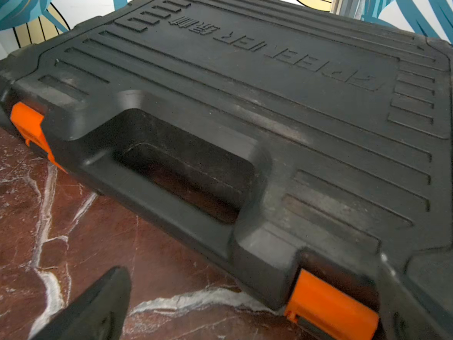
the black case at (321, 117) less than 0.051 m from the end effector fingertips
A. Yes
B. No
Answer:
B
